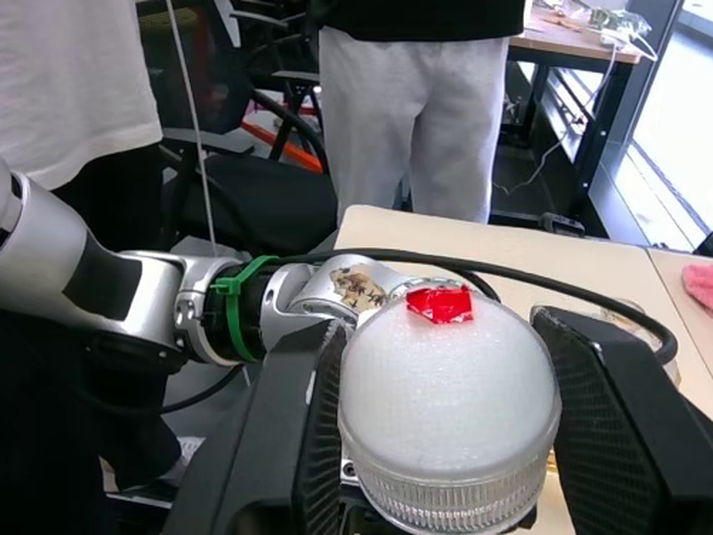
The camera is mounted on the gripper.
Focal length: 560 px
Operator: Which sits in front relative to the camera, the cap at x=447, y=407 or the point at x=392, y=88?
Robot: The cap at x=447, y=407
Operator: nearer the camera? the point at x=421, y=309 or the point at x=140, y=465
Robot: The point at x=421, y=309
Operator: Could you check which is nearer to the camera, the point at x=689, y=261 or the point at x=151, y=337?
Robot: The point at x=151, y=337
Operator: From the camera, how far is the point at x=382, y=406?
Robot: Approximately 84 mm
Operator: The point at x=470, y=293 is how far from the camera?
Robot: Approximately 96 mm
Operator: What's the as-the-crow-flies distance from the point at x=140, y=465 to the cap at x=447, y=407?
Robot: Approximately 1204 mm
